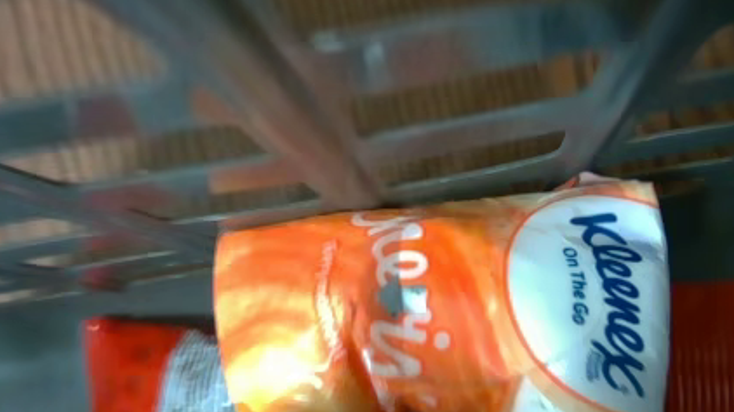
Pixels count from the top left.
**Question:** How far is the spot at pixel 720,225 to the spot at pixel 637,186, in m? No need to be exact.
**Answer:** 0.07

**Question:** dist the spot at pixel 26,313 to the spot at pixel 235,362, in m? No need to be exact.
**Answer:** 0.10

**Question:** Say which is more distant from the camera: the spot at pixel 720,225 or the spot at pixel 26,313.
**Answer:** spot at pixel 26,313

**Question:** Depth ordering question: the spot at pixel 87,252 in front of the spot at pixel 628,343 relative to the camera?
**Answer:** no

**Question:** Could you estimate how far the spot at pixel 663,46 is from the camera, in m? No need to be exact.
**Answer:** 0.05

**Question:** Work out how far the spot at pixel 87,252 is from the spot at pixel 628,343. In m, please. No need to be exact.
**Answer:** 0.09

**Question:** What depth would a depth sensor at the camera report for the spot at pixel 637,186, in m? No need to be exact.
**Answer:** 0.08

**Question:** Tell me the distance from the viewpoint to the spot at pixel 235,362. In m, please. No need to be exact.
**Answer:** 0.08

